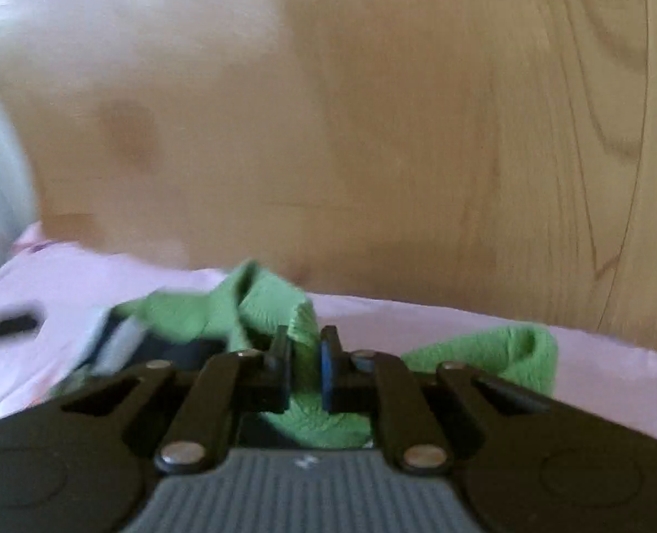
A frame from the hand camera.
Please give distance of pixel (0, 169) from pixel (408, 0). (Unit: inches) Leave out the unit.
23.5

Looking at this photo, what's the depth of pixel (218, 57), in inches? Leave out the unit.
8.1

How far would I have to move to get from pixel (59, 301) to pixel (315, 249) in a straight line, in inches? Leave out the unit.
12.9

